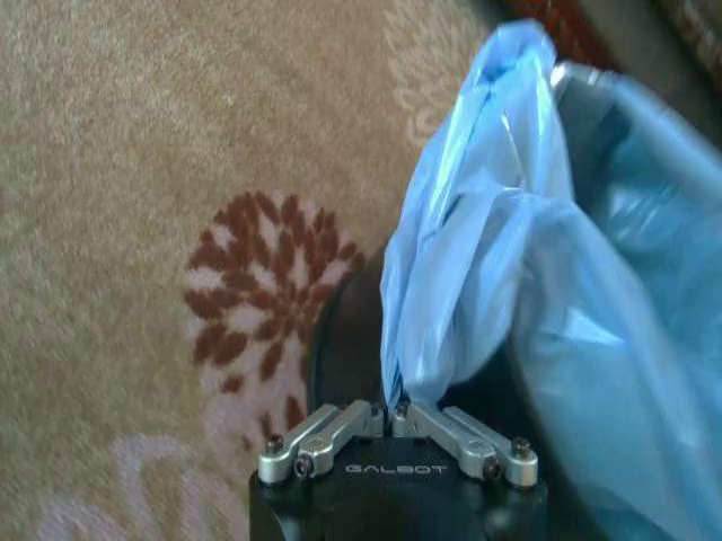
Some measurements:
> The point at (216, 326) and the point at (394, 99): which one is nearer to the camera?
The point at (216, 326).
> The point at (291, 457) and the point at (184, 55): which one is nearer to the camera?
The point at (291, 457).
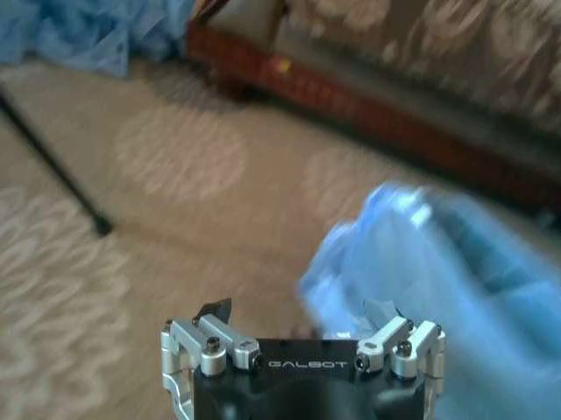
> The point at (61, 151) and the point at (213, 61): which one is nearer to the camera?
The point at (61, 151).
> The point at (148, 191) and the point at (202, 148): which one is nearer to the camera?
The point at (148, 191).
